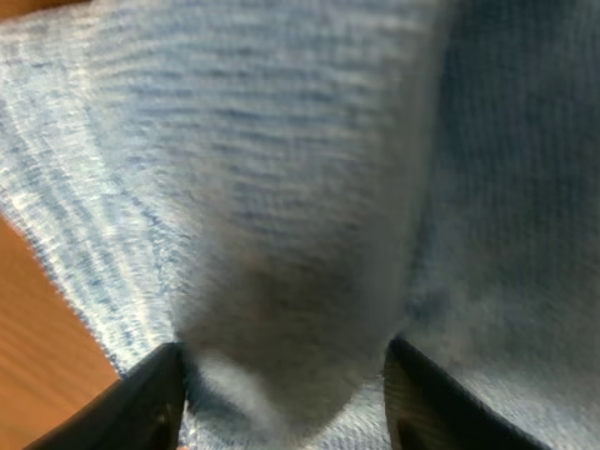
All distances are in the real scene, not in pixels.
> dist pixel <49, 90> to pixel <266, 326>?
Roughly 8.5 cm in a straight line.
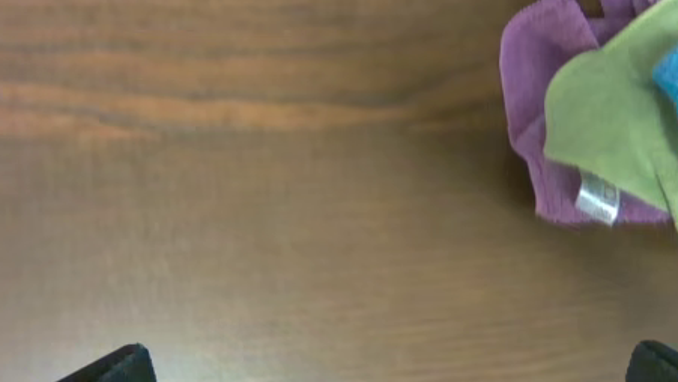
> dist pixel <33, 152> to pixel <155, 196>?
Roughly 6.8 cm in a straight line.
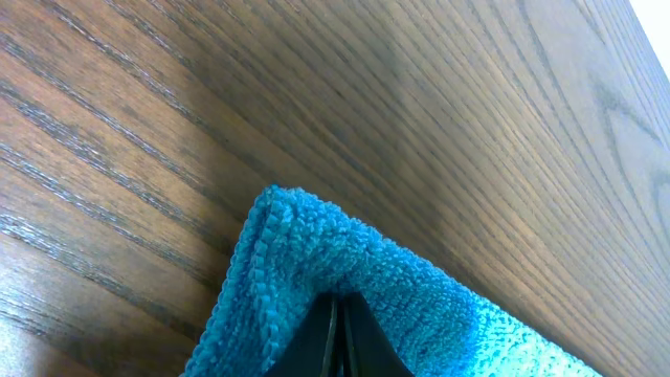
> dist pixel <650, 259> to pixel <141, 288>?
Roughly 31.0 cm in a straight line.
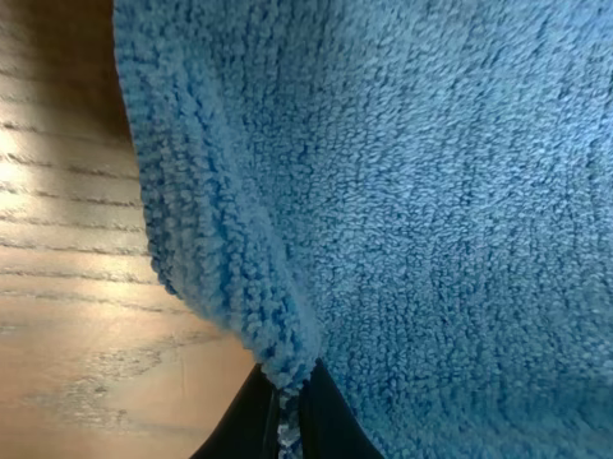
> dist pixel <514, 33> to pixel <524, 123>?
Roughly 2.4 cm in a straight line.
